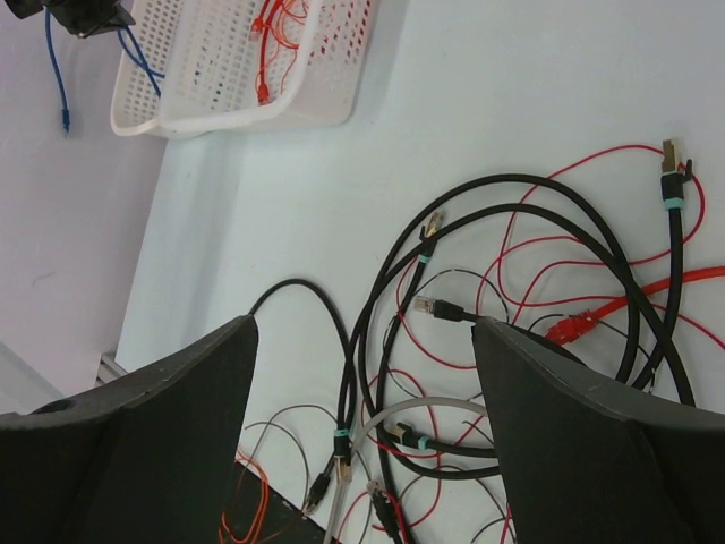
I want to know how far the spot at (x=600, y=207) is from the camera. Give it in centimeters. approximately 29.7 cm
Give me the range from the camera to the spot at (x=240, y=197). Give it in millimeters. approximately 573 mm
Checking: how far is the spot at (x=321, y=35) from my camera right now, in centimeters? approximately 37.4 cm
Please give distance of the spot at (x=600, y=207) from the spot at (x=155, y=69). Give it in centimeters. approximately 72.6 cm
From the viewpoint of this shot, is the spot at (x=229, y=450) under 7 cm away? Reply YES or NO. NO
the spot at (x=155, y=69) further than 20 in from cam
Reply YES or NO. YES
